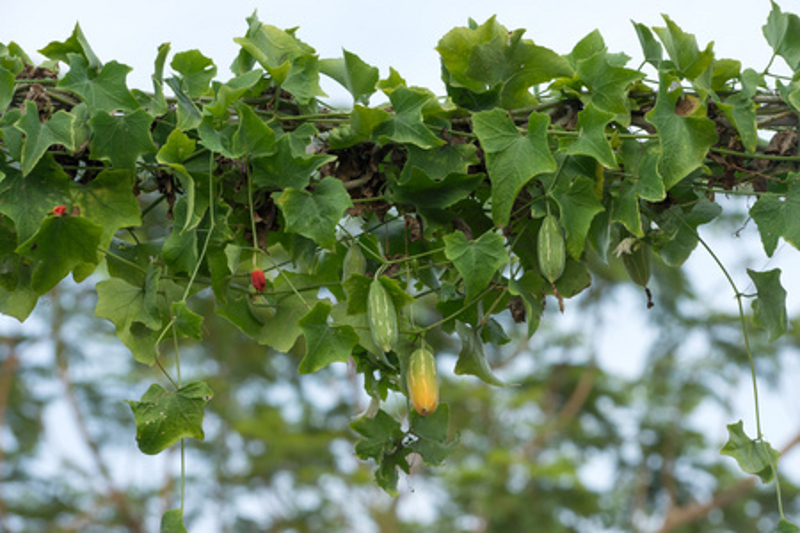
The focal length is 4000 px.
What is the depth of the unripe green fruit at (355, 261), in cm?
314.9
